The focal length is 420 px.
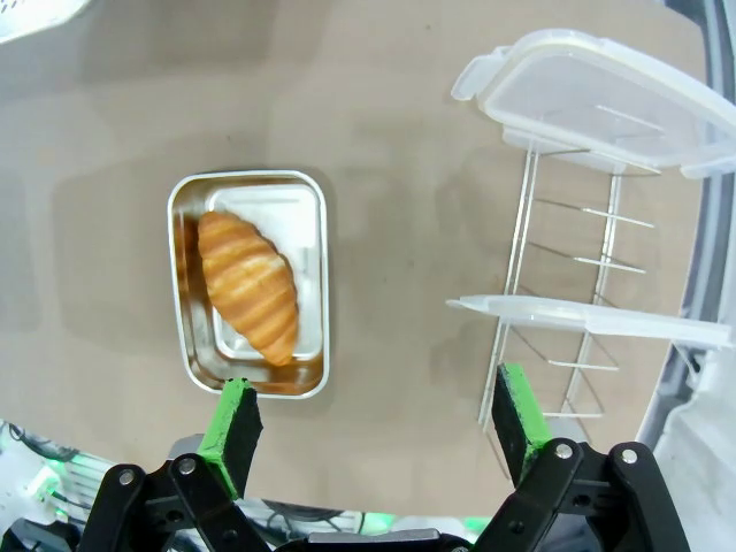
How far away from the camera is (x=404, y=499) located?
43.4cm

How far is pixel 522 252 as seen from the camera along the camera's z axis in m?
0.354

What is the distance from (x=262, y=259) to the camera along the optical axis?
33.5 centimetres

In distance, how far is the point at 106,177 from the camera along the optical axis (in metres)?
0.350

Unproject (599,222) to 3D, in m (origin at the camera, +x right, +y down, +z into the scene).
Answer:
(0.214, -0.059, 0.346)

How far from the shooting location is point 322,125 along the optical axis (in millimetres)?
335

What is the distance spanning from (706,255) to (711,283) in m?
0.112

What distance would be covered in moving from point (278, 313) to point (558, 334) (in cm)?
26.0

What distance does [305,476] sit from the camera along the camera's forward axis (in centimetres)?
42.9

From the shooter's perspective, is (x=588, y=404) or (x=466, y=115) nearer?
(x=466, y=115)

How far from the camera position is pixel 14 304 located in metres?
0.390

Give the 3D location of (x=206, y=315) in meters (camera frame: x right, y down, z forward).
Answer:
(-0.149, 0.027, 0.368)

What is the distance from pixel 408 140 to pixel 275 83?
0.411ft

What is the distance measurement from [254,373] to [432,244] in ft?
0.660

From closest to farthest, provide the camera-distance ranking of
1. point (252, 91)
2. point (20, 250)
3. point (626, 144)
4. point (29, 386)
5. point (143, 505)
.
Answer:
1. point (143, 505)
2. point (626, 144)
3. point (252, 91)
4. point (20, 250)
5. point (29, 386)

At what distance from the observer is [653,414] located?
1.299 m

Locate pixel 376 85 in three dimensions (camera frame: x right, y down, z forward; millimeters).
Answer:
(7, -167, 324)

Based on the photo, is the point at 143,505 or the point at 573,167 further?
the point at 573,167

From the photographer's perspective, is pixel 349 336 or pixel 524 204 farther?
pixel 349 336

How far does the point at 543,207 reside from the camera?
0.345 metres

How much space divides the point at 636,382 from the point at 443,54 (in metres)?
0.385

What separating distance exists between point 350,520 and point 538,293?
0.489 meters

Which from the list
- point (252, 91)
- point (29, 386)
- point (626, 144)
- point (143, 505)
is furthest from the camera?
point (29, 386)
